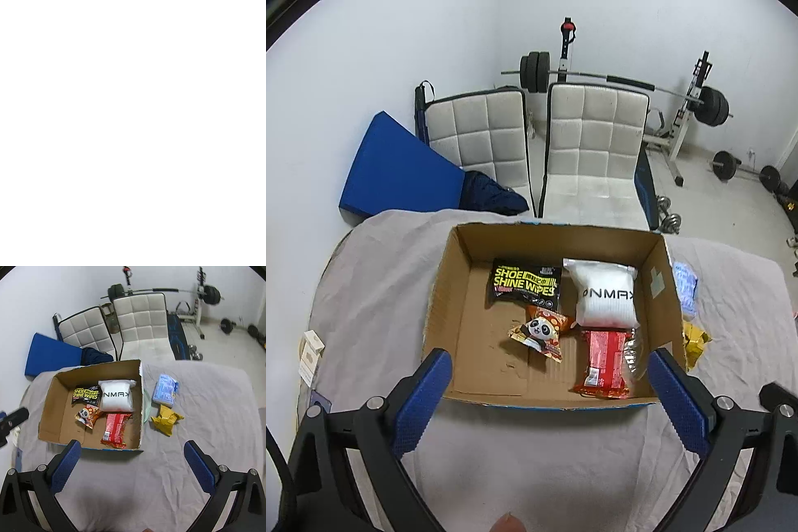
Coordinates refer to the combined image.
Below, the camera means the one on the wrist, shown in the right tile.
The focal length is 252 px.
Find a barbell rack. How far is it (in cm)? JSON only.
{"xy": [690, 98], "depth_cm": 124.4}
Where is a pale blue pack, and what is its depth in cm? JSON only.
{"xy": [686, 286], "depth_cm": 40.5}
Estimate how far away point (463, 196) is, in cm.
84.2
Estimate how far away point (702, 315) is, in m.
0.419
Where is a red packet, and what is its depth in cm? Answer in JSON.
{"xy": [604, 361], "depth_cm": 34.6}
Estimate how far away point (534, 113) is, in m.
1.794
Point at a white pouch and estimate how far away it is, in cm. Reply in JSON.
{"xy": [604, 295], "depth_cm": 36.5}
